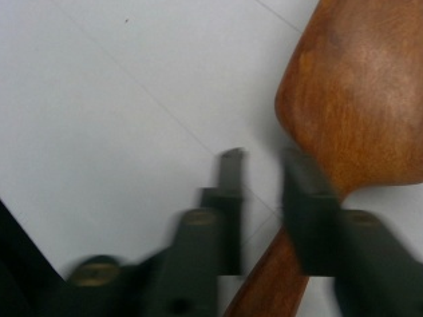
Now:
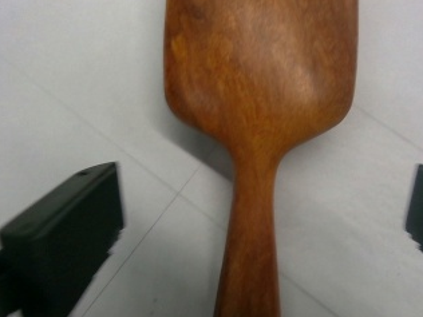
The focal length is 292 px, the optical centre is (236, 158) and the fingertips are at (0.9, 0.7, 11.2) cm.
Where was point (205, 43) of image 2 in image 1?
[330, 67]
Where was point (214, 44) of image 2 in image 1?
[338, 71]
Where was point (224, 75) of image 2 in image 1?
[335, 100]
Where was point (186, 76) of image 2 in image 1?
[302, 89]
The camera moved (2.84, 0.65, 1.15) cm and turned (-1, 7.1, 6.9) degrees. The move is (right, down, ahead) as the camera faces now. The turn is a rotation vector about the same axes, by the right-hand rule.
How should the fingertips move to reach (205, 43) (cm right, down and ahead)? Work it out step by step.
Match in image 1: (330, 67)
Lens distortion: small
With the camera's turn undone = (330, 67) rotated by (1, -7.1, -6.9) degrees = (280, 56)
Shift in x = 280 − 205 = 75 px
Pixels from centre = 280 − 236 = 44 px
Depth = (focal length × move right − pixels from centre × move ahead) / shift = (292 × 2.84 − 44 × 1.15) / 75 = (829.28 − 50.6) / 75 = 778.68 / 75 = 10.4 cm
Right of the camera = (x − centre x) × depth / focal length = (205 − 236) × 10.4 / 292 = -1.1 cm
Down from the camera = (y − centre y) × depth / focal length = (43 − 158) × 10.4 / 292 = -4.1 cm
From the fingertips = (right, down, depth) − fingertips = (-1.1, -4.1, 10.4) − (0.9, 0.7, 11.2) = (-2.0, -4.8, -0.8) cm
Between the fingers? no
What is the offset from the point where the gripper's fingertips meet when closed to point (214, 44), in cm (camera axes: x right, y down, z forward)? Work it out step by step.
Match in image 1: (338, 71)
Lens distortion: small
With the camera's turn undone = (338, 71) rotated by (1, -7.1, -6.9) degrees = (288, 59)
Shift in x = 288 − 214 = 74 px
Pixels from centre = 288 − 236 = 52 px
Depth = (focal length × move right − pixels from centre × move ahead) / shift = (292 × 2.84 − 52 × 1.15) / 74 = (829.28 − 59.8) / 74 = 769.48 / 74 = 10.4 cm
Right of the camera = (x − centre x) × depth / focal length = (214 − 236) × 10.4 / 292 = -0.8 cm
Down from the camera = (y − centre y) × depth / focal length = (44 − 158) × 10.4 / 292 = -4.1 cm
From the fingertips = (right, down, depth) − fingertips = (-0.8, -4.1, 10.4) − (0.9, 0.7, 11.2) = (-1.7, -4.8, -0.8) cm
Between the fingers? no
